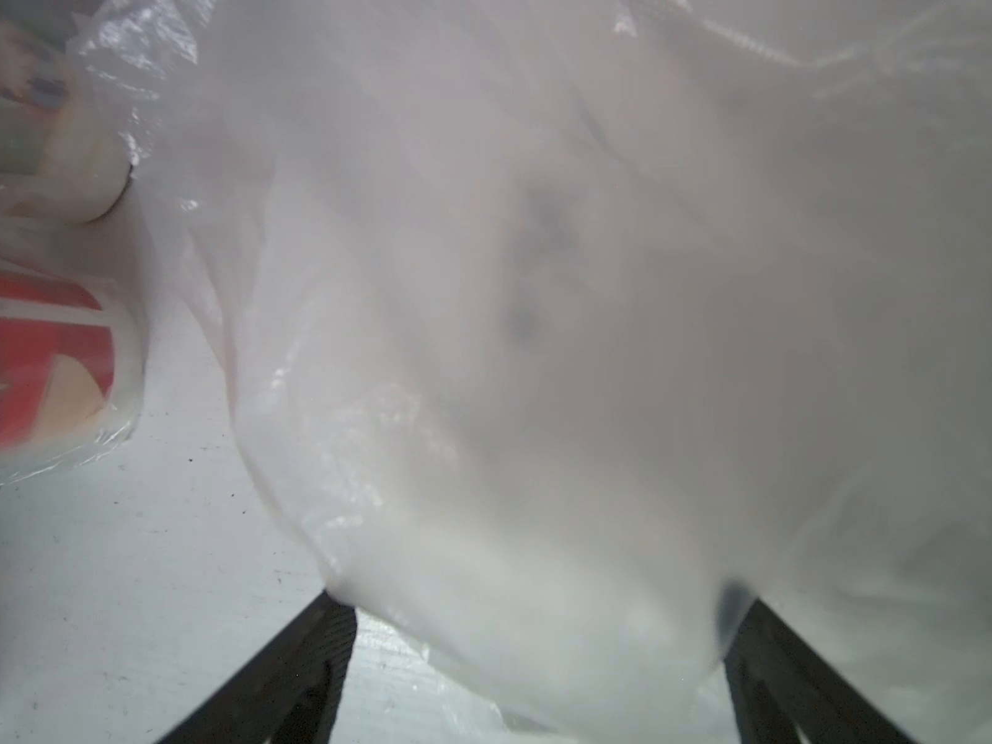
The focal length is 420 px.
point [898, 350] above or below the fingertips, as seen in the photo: Above.
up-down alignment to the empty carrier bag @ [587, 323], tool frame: Up 4 cm.
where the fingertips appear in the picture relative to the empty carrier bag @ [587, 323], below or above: Below.
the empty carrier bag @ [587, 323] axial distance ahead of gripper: 6 cm.
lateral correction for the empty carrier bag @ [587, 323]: Right.
